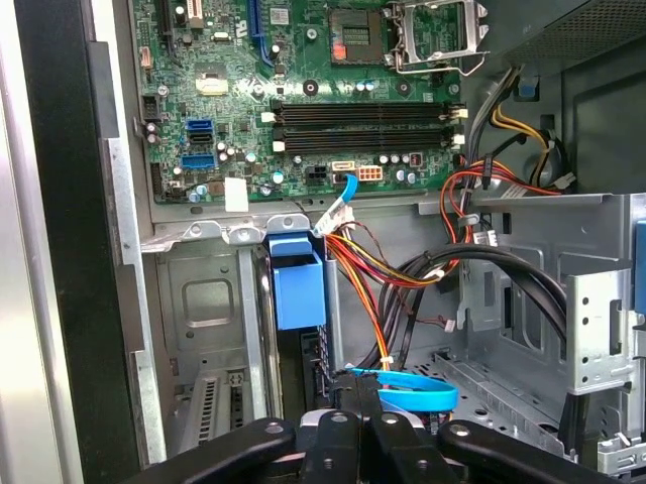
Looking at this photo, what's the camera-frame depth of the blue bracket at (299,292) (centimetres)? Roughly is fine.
Roughly 17 centimetres.
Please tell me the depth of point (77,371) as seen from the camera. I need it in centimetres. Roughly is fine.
Roughly 14 centimetres.
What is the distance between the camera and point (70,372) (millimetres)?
Roughly 136 millimetres.
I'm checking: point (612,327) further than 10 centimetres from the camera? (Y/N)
Y.
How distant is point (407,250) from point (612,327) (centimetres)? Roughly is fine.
Roughly 17 centimetres.
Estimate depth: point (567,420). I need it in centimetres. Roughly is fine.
Roughly 22 centimetres.
